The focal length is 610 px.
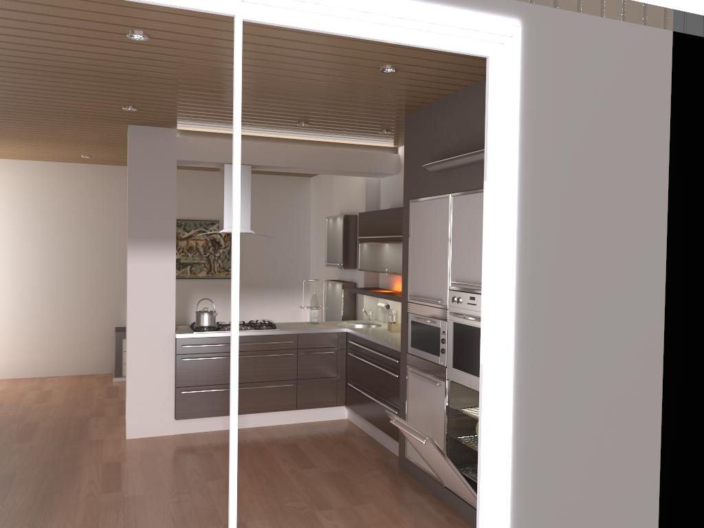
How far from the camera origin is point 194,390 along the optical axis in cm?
535

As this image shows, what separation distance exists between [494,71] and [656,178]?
940 mm

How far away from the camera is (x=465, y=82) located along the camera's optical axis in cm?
373

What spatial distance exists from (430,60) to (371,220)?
2.76 metres

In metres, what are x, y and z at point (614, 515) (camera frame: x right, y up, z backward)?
(1.19, -1.14, -2.76)

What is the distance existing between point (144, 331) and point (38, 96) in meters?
2.07

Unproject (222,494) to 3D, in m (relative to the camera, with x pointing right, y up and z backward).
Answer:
(-0.88, -1.56, -4.12)

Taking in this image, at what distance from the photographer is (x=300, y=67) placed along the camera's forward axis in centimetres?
346

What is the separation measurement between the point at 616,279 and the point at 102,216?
6.79 meters

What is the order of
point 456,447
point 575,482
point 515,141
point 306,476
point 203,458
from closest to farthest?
point 515,141, point 575,482, point 456,447, point 306,476, point 203,458

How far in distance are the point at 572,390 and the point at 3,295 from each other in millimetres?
7115

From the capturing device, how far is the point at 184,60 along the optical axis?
3365 mm

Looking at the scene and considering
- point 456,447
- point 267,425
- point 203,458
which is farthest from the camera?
point 267,425

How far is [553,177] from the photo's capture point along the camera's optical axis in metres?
2.59

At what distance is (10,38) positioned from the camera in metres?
3.05

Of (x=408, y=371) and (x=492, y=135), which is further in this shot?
(x=408, y=371)

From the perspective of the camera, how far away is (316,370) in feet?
19.0

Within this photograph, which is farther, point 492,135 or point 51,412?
point 51,412

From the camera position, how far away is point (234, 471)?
216cm

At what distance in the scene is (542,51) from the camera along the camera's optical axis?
2.55 meters

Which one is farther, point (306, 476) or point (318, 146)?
point (318, 146)

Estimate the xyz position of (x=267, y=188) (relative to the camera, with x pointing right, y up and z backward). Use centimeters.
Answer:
(-120, 106, -862)

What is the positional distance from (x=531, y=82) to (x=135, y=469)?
12.7 ft
